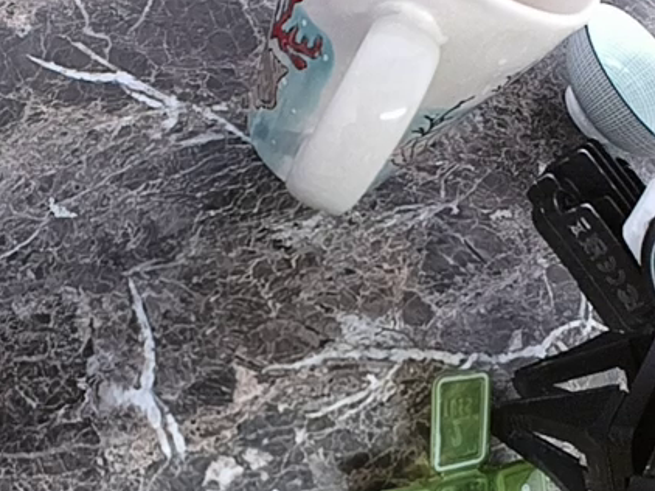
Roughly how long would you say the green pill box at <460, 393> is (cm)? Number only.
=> 4.0
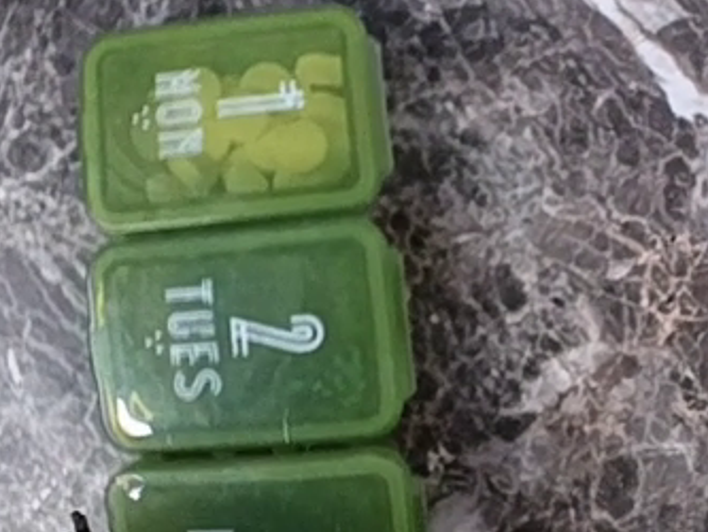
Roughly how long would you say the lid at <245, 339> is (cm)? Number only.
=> 4.1
